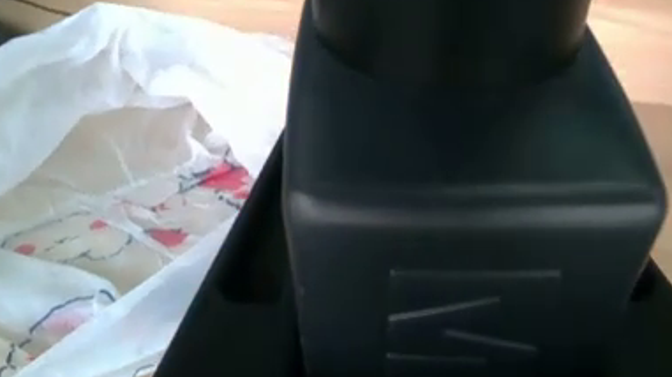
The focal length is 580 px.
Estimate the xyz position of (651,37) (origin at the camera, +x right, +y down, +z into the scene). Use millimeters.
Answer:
(277, -132, 486)

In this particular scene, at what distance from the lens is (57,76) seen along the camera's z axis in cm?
45.2

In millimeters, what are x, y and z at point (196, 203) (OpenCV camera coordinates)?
(-101, 11, 429)

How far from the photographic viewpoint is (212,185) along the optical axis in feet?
1.473

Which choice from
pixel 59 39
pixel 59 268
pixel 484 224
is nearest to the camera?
pixel 484 224

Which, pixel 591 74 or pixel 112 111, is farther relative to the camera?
pixel 112 111

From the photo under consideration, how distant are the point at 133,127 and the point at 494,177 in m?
0.494

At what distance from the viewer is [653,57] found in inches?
19.44

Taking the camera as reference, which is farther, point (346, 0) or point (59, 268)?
point (59, 268)

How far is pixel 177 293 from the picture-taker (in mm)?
306

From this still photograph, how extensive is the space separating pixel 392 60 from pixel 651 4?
1.666ft

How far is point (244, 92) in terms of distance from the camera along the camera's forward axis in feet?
1.556

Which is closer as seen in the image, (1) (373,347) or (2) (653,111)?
(1) (373,347)

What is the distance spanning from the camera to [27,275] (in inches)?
14.47

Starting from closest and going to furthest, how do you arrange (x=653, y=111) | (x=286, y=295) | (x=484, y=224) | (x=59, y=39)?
(x=484, y=224), (x=286, y=295), (x=59, y=39), (x=653, y=111)

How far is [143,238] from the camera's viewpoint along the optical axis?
39.6cm

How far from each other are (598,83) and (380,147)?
0.028m

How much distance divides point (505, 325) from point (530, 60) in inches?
1.15

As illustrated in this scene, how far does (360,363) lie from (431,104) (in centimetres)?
3.1

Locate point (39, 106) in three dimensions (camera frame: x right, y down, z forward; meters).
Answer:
(-0.223, -0.062, 0.448)

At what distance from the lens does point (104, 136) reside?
499 mm

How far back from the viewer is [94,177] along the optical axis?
0.467 m

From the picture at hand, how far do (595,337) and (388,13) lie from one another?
43mm
